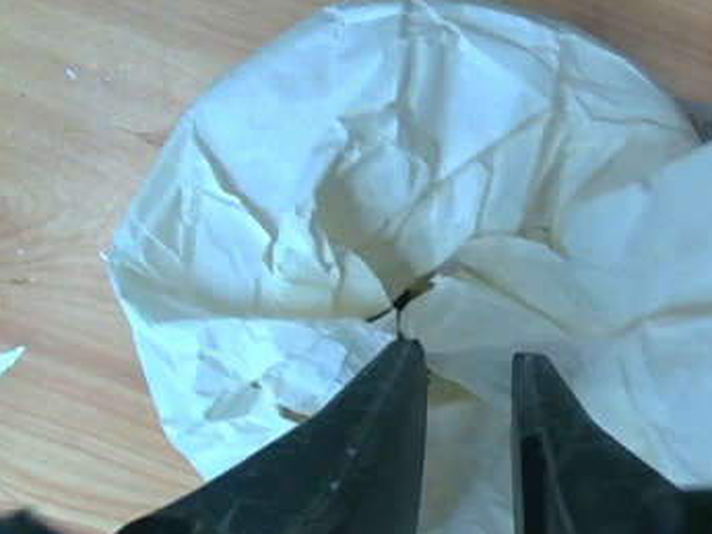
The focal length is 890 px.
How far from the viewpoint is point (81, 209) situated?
27.9 centimetres

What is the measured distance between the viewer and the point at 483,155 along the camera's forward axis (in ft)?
0.476

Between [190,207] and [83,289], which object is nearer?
[190,207]

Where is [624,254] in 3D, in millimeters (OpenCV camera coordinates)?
(46, -2, 145)

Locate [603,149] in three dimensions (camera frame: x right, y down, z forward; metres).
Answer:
(0.042, -0.020, 0.145)

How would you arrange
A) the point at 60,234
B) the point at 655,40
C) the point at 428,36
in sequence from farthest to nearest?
1. the point at 60,234
2. the point at 655,40
3. the point at 428,36

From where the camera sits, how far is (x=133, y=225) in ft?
0.520

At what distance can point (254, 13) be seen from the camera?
260 millimetres

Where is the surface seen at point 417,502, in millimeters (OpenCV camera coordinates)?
(10, 37, 141)

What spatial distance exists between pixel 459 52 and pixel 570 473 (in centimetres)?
8.1

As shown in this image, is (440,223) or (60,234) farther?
(60,234)

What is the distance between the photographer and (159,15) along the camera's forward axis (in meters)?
0.263

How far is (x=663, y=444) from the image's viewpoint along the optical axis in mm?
154

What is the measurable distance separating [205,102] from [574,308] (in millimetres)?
72

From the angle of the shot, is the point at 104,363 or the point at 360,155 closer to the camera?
the point at 360,155

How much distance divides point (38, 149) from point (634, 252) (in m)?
0.193

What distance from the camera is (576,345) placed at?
14.8 centimetres

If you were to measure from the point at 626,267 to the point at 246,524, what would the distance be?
0.297ft

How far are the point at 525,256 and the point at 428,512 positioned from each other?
0.048m

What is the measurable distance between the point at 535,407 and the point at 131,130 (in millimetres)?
193

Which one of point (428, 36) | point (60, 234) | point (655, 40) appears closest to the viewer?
point (428, 36)

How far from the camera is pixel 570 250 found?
0.146 m

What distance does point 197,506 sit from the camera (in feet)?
0.276
